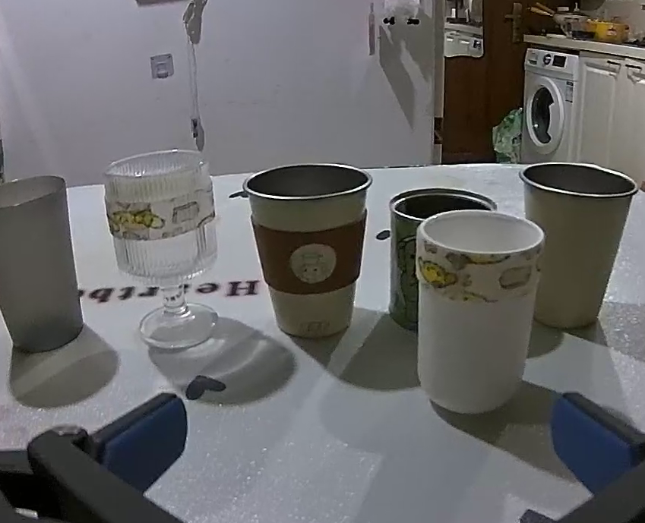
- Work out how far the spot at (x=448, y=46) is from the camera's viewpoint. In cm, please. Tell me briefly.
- It's 324.3 cm away.
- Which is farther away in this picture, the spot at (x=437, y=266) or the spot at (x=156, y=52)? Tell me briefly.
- The spot at (x=156, y=52) is further away.
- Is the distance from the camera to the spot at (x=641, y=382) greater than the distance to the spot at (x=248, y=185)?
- no
